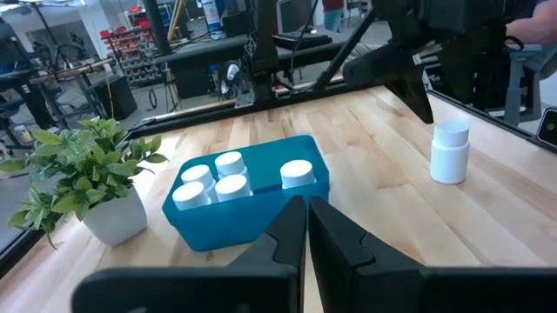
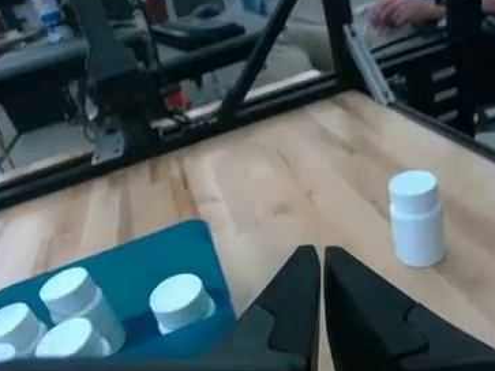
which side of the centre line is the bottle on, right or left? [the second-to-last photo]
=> Right
